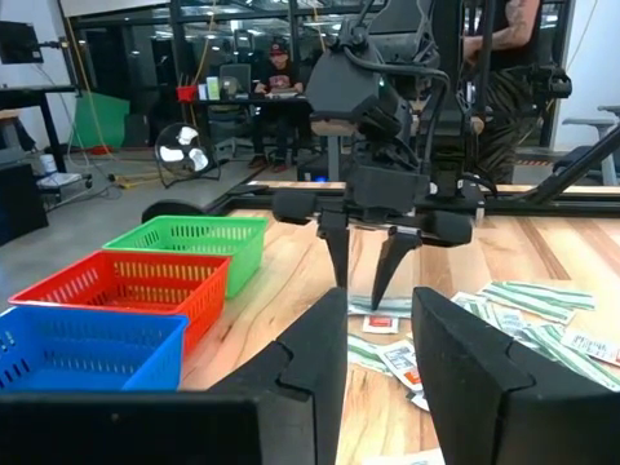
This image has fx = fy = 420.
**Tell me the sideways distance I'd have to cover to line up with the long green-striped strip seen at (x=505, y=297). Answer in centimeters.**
Right by 15.6 centimeters

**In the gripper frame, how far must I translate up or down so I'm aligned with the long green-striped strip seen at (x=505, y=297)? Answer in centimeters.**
Down by 15.1 centimeters

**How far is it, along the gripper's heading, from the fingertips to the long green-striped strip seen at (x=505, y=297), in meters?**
Approximately 0.288 meters

